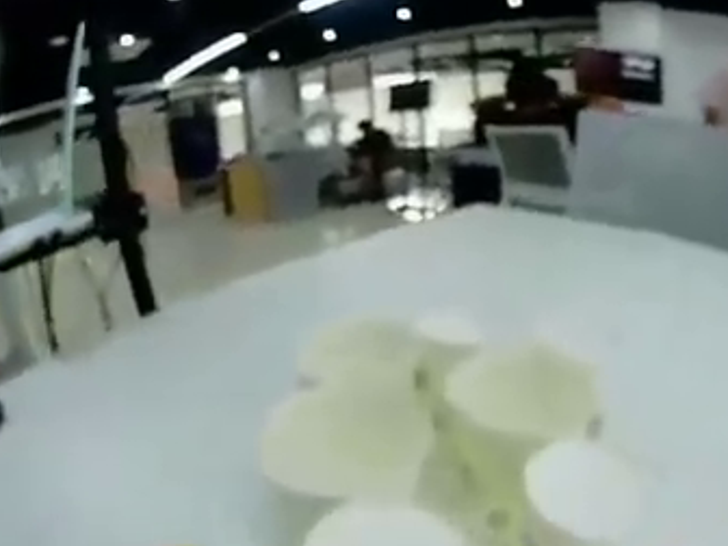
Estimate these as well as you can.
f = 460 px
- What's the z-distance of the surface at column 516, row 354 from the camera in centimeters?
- ~22.5 centimetres
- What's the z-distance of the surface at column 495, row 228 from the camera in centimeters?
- ~88.7 centimetres
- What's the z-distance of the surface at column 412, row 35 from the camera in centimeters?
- ~503.8 centimetres
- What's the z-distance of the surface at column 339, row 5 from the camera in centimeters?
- ~487.6 centimetres
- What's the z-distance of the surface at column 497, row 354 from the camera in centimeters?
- ~22.4 centimetres
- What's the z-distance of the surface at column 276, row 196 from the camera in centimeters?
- ~497.3 centimetres
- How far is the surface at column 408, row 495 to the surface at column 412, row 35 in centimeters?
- ~575.6 centimetres
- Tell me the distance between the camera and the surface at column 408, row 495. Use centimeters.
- ~14.7 centimetres
